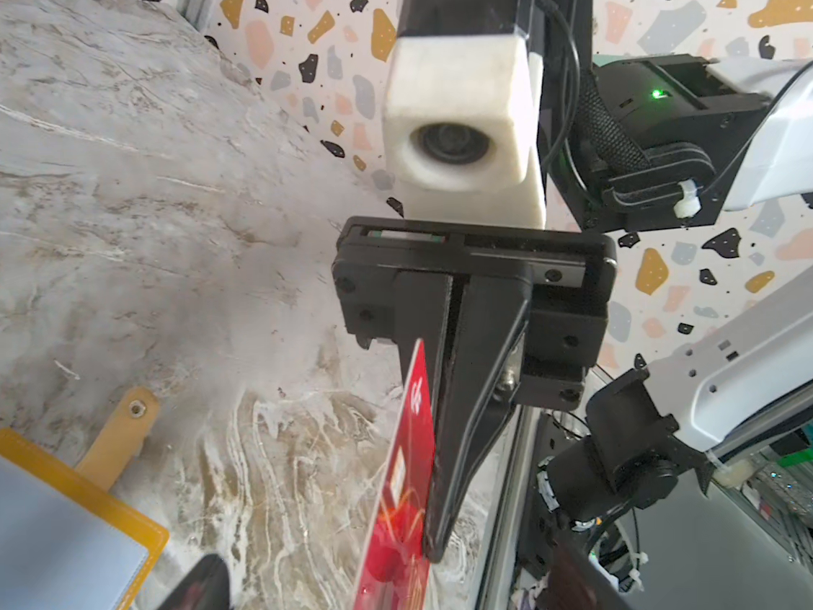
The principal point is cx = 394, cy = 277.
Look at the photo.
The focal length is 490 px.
Find x, y, z, in m, such that the red card is at the fingertip point plus (x, y, z) along the camera axes x forward, y left, z up.

(0.008, -0.003, 0.008)

